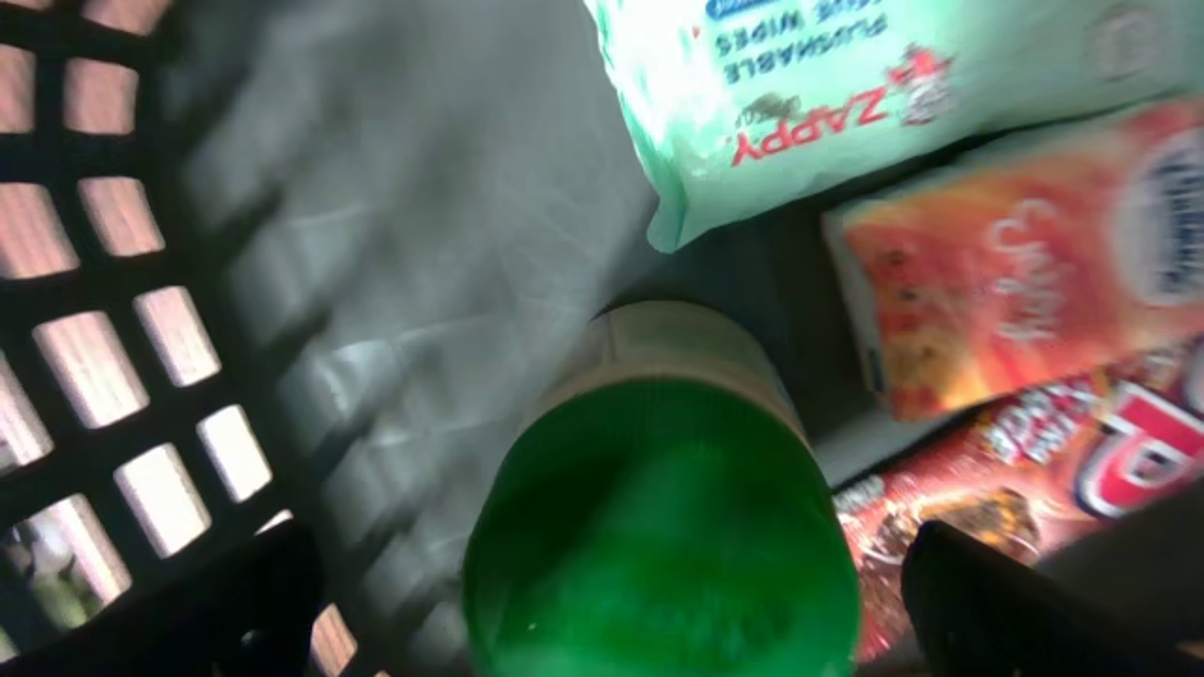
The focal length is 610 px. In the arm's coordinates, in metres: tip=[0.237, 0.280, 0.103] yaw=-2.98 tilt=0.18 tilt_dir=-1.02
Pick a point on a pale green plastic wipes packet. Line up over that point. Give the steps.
Pale green plastic wipes packet: pixel (787, 93)
Where the gripper would land: (600, 555)
Offset right in the image: about 0.034 m
Offset up in the image: about 0.072 m
Image right, in the arm's axes = (cos(yaw), sin(yaw)) = (cos(-2.98), sin(-2.98)) = (-0.987, -0.161)
Image up, in the arm's axes = (-sin(yaw), cos(yaw)) = (0.161, -0.987)
Move = offset right * image right + offset up * image up = 0.034 * (-0.987, -0.161) + 0.072 * (0.161, -0.987) = (-0.022, -0.077) m
Target = tip + move = (0.237, 0.280) + (-0.022, -0.077) = (0.215, 0.203) m
Length of the move = sqrt((-0.022)^2 + (-0.077)^2) = 0.080 m
Lined up to begin with (within 0.02 m)? 0.080 >= 0.02, so no
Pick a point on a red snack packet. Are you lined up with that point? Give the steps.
Red snack packet: pixel (1084, 444)
Where the gripper would land: (600, 555)
Offset right in the image: about 0.116 m
Offset up in the image: about -0.008 m (as if seen from straight overhead; perspective puts the point's pixel above the landing spot)
Image right, in the arm's axes = (cos(yaw), sin(yaw)) = (cos(-2.98), sin(-2.98)) = (-0.987, -0.161)
Image up, in the arm's axes = (-sin(yaw), cos(yaw)) = (0.161, -0.987)
Move = offset right * image right + offset up * image up = 0.116 * (-0.987, -0.161) + (-0.008) * (0.161, -0.987) = (-0.116, -0.011) m
Target = tip + move = (0.237, 0.280) + (-0.116, -0.011) = (0.121, 0.269) m
Length of the move = sqrt((-0.116)^2 + (-0.011)^2) = 0.117 m
Lined up (within 0.02 m)? 0.117 >= 0.02, so no
